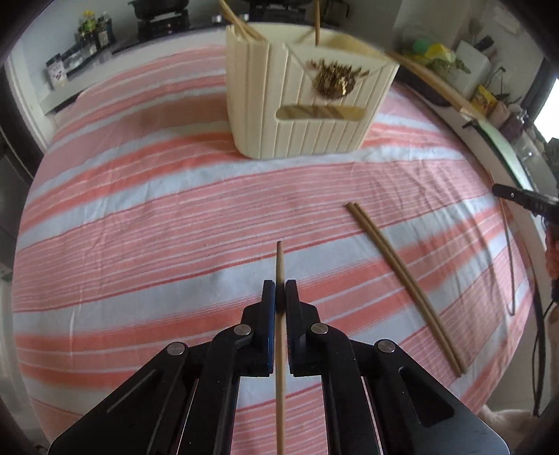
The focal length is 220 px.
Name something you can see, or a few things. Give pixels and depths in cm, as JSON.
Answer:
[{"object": "box", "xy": [304, 116], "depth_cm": 17.6}, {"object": "cloth", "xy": [157, 217], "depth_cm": 17.1}, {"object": "chopstick", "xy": [280, 266], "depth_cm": 13.8}]

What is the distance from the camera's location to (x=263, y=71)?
12.8 cm

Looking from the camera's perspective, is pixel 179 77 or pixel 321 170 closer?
pixel 321 170

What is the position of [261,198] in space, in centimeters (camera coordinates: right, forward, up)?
(-1.4, 19.2, 3.0)

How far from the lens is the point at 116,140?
0.685 ft

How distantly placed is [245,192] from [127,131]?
0.666ft

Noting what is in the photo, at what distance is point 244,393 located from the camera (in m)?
0.119

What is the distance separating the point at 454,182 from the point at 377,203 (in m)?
0.191

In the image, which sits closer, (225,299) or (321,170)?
(225,299)

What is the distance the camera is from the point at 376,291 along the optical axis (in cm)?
16.4

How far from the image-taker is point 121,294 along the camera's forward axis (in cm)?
13.7

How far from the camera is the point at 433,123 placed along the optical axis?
0.341 metres

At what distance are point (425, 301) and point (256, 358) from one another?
0.179 meters

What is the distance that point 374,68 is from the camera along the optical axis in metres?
0.135

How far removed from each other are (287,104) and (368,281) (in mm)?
165

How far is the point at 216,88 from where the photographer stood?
0.920ft

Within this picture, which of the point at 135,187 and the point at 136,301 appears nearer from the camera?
the point at 136,301

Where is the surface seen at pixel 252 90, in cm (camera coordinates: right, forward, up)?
(-2.0, 14.5, 11.2)
